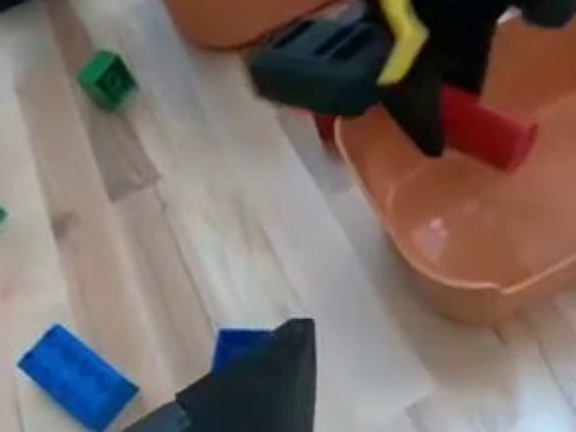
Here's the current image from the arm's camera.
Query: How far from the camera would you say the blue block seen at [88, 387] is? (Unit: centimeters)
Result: 35.9cm
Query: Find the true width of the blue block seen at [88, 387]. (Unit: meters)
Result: 0.032m
